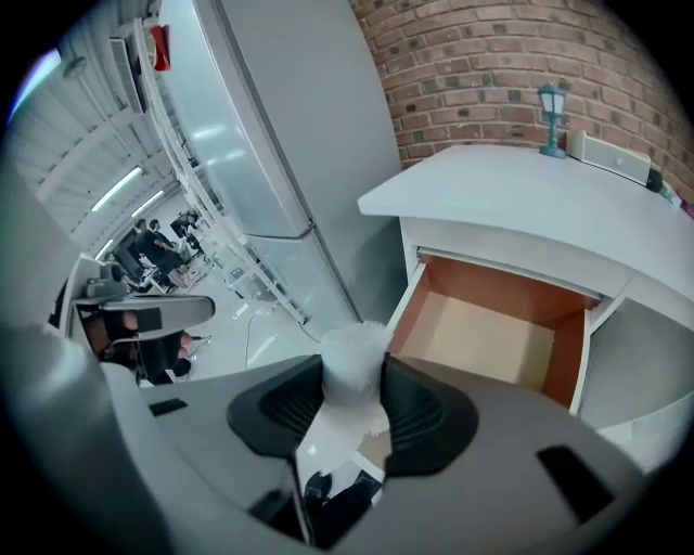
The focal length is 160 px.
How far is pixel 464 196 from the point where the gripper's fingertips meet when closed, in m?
0.182

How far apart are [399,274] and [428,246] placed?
55.4 cm

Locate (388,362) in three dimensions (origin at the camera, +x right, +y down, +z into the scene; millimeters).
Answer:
(24, 52, 92)

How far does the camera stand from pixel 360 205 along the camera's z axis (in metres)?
0.188

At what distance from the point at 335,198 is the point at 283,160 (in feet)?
0.476

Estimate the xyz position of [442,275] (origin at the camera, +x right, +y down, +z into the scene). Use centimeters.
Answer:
(17.0, -0.2, 27.5)

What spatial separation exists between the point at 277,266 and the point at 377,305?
0.420 meters

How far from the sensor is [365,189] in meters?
0.433

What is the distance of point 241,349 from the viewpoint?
1104 mm

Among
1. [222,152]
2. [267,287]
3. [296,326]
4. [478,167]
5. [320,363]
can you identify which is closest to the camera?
[320,363]

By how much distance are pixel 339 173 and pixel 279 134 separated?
162 millimetres

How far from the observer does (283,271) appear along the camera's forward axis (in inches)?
22.55

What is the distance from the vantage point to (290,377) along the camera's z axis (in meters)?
0.072

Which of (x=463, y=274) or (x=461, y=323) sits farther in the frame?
(x=461, y=323)

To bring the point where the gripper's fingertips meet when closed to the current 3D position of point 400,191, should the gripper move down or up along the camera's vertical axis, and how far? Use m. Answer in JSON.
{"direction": "up", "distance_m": 0.156}

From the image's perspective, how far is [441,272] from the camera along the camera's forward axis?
26.9 cm

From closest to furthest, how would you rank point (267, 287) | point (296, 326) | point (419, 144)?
point (419, 144), point (267, 287), point (296, 326)

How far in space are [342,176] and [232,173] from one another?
255mm

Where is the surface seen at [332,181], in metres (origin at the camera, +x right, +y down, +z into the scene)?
(-0.038, -0.214, 0.336)

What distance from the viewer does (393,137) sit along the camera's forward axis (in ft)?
1.586

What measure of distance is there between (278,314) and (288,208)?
3.703 ft

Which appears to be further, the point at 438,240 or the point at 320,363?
the point at 438,240

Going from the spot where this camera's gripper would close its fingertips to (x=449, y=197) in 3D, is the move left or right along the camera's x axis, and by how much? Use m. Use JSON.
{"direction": "right", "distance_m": 0.106}

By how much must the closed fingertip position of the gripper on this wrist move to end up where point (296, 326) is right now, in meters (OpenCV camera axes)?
(-0.360, 0.294, 0.979)

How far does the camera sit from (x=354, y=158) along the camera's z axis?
36.9 cm

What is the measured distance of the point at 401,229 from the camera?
0.750 feet

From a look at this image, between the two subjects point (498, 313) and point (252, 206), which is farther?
point (252, 206)
